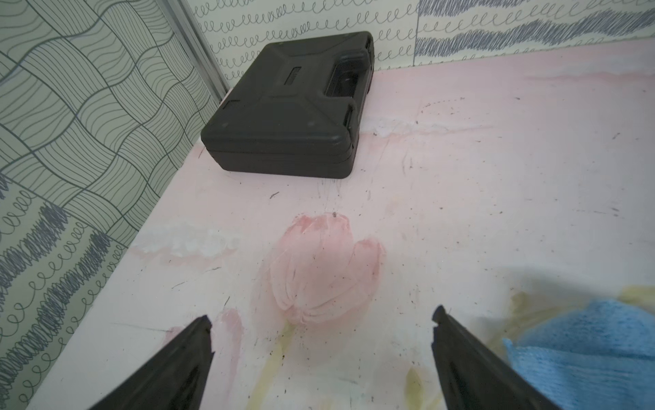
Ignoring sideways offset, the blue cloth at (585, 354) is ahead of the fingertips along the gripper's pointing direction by 1.3cm.
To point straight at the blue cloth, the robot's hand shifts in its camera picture down.
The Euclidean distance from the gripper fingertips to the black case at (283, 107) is 23.7cm.
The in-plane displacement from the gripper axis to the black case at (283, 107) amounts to 4.7cm left and 5.8cm up.
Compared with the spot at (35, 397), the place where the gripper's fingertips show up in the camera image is higher.
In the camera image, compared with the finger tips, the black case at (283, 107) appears higher.
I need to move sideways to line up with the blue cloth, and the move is 14.2cm right.
